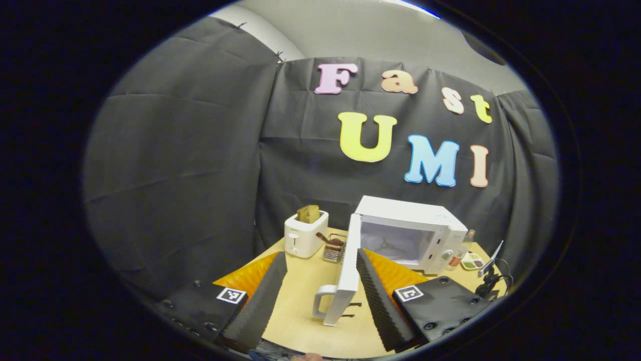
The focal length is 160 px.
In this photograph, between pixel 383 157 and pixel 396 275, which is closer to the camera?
pixel 396 275

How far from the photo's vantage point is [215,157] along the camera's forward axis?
680mm

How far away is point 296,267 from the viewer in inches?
21.29

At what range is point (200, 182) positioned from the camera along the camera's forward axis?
2.006 ft

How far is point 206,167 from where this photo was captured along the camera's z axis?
639mm

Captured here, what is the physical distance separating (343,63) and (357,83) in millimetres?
257

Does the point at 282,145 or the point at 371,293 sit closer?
the point at 371,293

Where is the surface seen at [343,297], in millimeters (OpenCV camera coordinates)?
(34, 199, 187)

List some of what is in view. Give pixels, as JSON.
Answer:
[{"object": "door", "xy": [342, 281]}, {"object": "microwave", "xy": [408, 236]}]

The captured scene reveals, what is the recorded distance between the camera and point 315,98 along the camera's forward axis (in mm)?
916

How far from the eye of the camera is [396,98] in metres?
0.80

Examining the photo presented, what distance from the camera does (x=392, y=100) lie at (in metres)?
0.81

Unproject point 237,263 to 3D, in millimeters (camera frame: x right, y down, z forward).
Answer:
(-563, 597, 830)

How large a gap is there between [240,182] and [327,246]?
0.64 m

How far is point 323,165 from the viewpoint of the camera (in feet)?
3.11

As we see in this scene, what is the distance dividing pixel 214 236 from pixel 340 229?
74.5 cm

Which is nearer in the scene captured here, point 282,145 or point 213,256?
point 213,256

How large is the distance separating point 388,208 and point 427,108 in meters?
0.81
